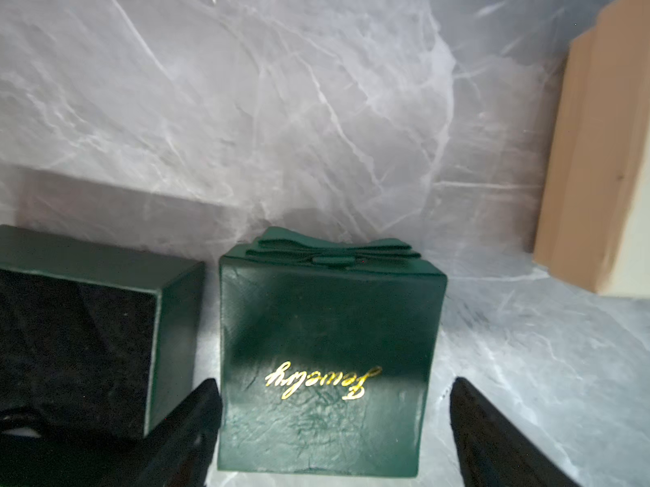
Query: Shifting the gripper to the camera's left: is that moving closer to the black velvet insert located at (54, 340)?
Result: yes
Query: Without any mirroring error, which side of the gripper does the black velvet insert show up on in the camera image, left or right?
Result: left
